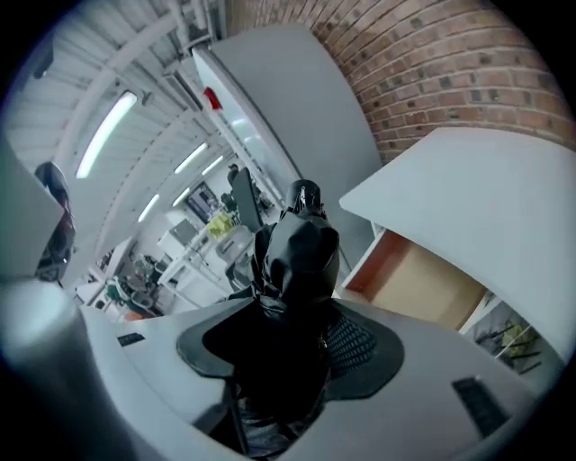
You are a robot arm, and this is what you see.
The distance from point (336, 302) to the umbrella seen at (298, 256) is 4.4cm.
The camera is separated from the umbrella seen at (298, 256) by 7.1cm.
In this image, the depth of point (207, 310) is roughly 6.6cm.
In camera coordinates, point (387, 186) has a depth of 25.4cm.
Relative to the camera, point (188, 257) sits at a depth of 122.0cm.
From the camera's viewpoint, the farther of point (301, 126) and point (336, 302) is point (301, 126).
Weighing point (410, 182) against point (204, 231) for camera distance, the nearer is point (410, 182).
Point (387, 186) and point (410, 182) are 5.2cm apart.
